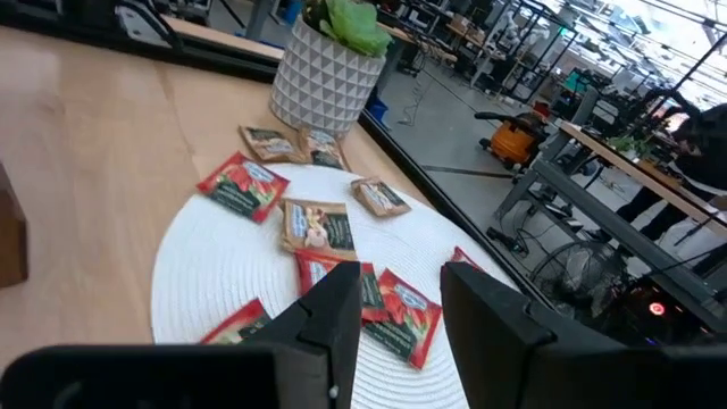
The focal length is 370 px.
From the camera's perspective, if the gripper moves sideways to knock the white disc aside, is the gripper side closest to the white disc its right or left?
Answer: left
Sweeping a vertical line from the image's left edge toward its right, would it reach the red sachet located at (404, 334) before the white disc?
Answer: no
Raising the minimum range of a depth filter until one of the white disc or the brown tea sachet located at (375, 193) is dropped, which goes first?
Answer: the white disc
If detections are sorted by top-left-origin y in ascending order, which comes first, the red sachet located at (404, 334) or the white disc?
Answer: the white disc
